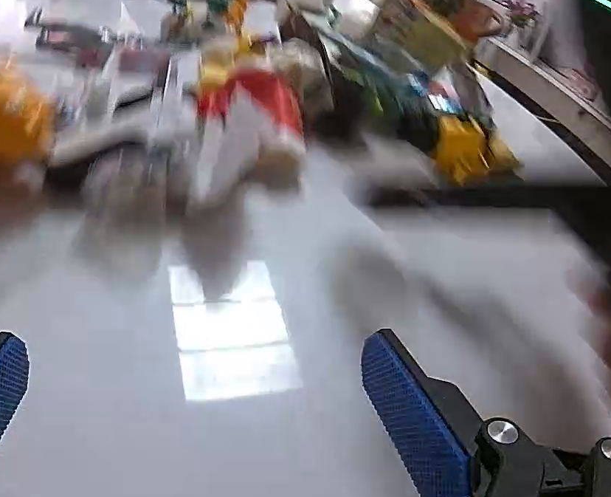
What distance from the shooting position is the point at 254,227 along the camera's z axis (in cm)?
24.2

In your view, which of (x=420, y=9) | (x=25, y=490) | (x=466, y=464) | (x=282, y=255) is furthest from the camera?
(x=420, y=9)

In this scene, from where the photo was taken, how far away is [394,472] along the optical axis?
160mm

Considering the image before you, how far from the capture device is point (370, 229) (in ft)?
0.872

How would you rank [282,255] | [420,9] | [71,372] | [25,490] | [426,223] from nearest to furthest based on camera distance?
[25,490]
[71,372]
[282,255]
[426,223]
[420,9]

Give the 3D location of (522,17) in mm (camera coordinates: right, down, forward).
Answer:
(1576, -1484, 2566)

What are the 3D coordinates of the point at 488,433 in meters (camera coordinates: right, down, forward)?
(0.037, 0.035, 0.078)

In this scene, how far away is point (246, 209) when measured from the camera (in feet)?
0.822

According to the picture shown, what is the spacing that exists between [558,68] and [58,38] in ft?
10.123

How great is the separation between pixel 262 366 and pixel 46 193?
0.152m

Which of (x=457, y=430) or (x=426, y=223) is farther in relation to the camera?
(x=426, y=223)

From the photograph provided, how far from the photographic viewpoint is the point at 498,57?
2915mm

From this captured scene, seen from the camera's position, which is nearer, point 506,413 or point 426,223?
point 506,413

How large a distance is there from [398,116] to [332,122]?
0.060m

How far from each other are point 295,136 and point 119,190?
11.5 centimetres

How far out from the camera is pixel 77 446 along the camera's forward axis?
0.134 meters

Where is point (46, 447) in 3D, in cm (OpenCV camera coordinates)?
(-8.6, 7.3, 12.9)

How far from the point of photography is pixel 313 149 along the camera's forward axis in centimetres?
31.7

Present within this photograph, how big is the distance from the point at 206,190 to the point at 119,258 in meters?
0.053

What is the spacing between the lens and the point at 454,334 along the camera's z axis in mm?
221

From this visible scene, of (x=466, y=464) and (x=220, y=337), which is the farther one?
(x=220, y=337)

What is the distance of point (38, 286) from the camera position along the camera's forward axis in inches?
6.93

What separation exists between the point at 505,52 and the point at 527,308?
10.547ft
